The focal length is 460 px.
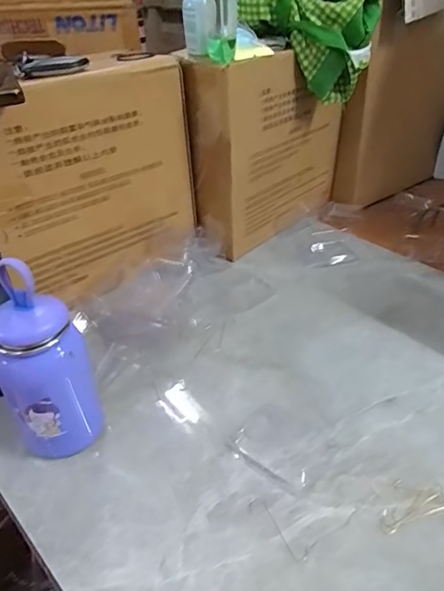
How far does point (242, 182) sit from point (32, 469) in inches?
17.33

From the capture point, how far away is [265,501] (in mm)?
395

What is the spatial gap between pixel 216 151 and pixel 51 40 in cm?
32.5

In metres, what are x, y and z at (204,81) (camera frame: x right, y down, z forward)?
(-0.021, -0.264, 0.570)

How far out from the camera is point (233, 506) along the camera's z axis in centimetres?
39.4

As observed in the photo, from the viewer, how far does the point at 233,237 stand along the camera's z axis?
2.256 ft

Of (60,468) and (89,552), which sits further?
(60,468)

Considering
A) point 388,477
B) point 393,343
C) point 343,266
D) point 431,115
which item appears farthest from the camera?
point 431,115

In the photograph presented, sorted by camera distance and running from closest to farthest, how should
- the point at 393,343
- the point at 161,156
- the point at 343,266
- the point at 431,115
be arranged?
the point at 393,343 < the point at 161,156 < the point at 343,266 < the point at 431,115

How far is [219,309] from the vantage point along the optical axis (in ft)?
2.02

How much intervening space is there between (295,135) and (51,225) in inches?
15.04

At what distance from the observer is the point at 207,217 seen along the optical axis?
0.69 meters

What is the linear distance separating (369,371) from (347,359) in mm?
29

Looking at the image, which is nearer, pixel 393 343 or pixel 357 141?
pixel 393 343

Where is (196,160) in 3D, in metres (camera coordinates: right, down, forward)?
(-0.035, -0.189, 0.646)

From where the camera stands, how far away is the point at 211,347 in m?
0.56

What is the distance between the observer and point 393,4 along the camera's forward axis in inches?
26.80

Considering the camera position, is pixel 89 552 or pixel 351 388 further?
pixel 351 388

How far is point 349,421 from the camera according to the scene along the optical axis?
461mm

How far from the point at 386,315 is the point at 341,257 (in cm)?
13.7

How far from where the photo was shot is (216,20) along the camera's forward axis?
1.853 feet

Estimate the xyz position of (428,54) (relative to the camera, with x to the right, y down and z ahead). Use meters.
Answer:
(0.372, -0.433, 0.808)

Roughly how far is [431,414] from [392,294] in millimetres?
212
